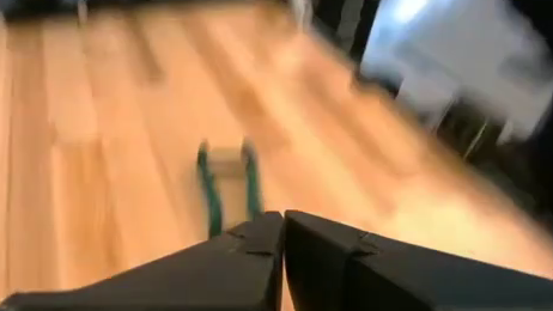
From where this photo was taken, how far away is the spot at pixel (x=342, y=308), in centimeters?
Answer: It's about 6.3cm away.
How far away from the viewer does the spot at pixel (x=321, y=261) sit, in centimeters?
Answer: Depth: 7.7cm.
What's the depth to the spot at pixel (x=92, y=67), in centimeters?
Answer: Close to 44.5cm.
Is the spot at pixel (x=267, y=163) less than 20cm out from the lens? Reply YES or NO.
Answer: NO.
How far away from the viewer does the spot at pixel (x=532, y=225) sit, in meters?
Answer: It's 0.342m away.
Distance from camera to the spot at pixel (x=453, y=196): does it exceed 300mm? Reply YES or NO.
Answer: YES.
